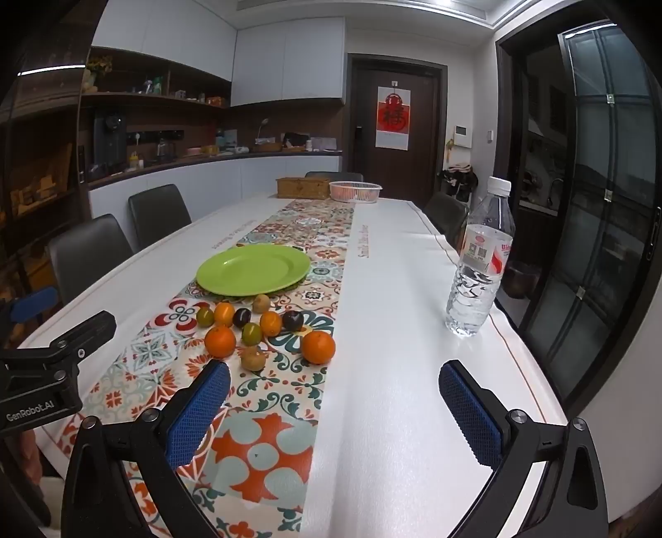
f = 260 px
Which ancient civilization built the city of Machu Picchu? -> The Inca built Machu Picchu.
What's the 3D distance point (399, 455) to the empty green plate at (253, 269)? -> The segment joining point (399, 455) and the empty green plate at (253, 269) has a length of 16.1 inches.
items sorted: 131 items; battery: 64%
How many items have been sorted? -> 131 items
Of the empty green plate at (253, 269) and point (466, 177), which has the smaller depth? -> Of the empty green plate at (253, 269) and point (466, 177), the camera is closer to the empty green plate at (253, 269).
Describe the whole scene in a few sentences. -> A long dining table with a white cover and a colorful patterned runner stands in a home, with dark chairs around it. On the table are a green plate, a group of small fruits, a clear bottle, a basket and a pink and white container, while black robot grippers with blue pads reach in from the near edge. Behind the table are white cabinets, shelves and a dark door with a red and white hanging on it.
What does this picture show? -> It shows robot grippers at a dining table that holds a green plate, assorted small fruits and a clear bottle.
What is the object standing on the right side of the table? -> A clear plastic bottle
